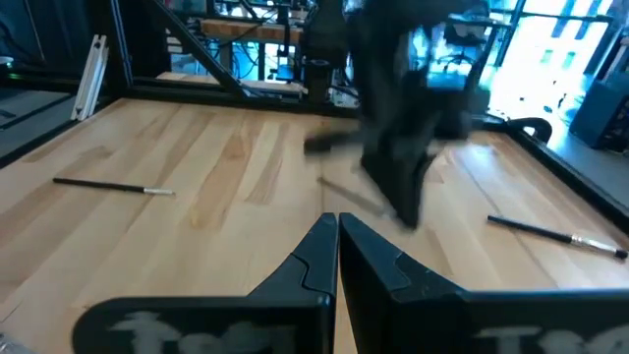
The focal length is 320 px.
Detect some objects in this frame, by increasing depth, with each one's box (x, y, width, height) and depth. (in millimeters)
- wooden workbench: [0, 99, 629, 255]; 341 mm
- white metal bracket: [71, 34, 38, 87]; 508 mm
- wooden workbench: [156, 72, 149, 21]; 650 mm
- wooden workbench: [201, 19, 102, 26]; 1456 mm

